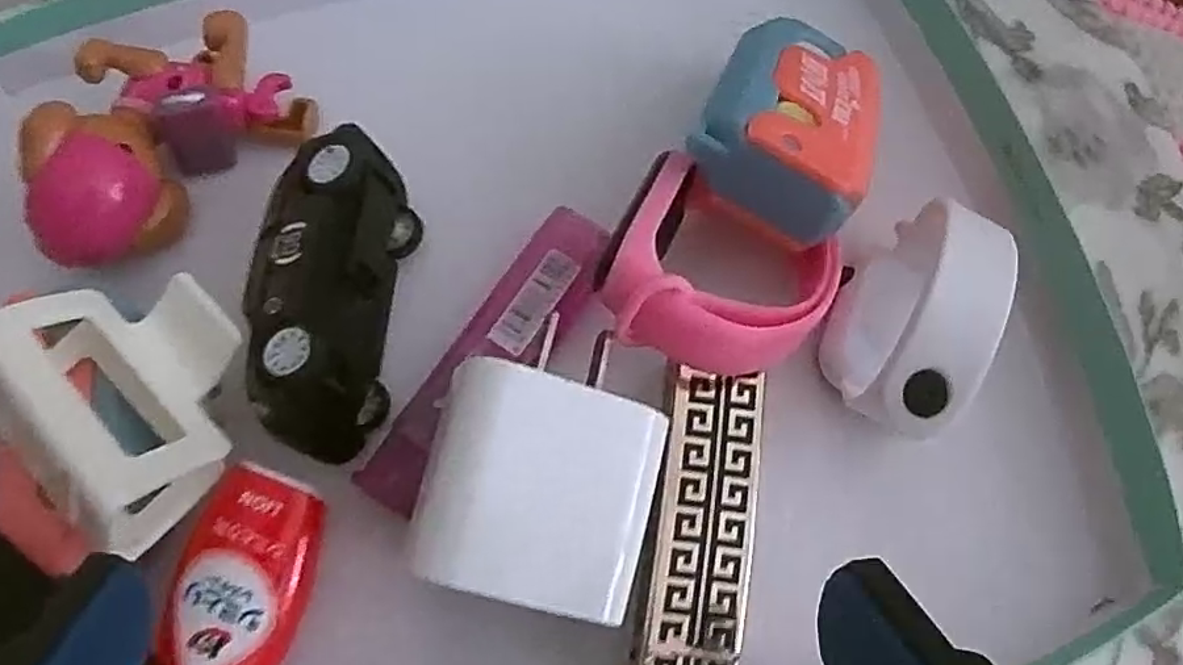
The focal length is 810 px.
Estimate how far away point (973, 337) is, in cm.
13.7
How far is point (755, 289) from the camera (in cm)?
18.4
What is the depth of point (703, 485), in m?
0.16
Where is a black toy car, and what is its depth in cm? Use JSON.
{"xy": [326, 293], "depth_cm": 16.6}
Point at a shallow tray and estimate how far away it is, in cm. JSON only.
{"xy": [1043, 188], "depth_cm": 17.2}
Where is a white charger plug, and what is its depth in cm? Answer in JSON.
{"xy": [543, 490], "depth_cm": 14.3}
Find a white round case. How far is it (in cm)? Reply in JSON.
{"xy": [924, 320], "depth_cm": 14.0}
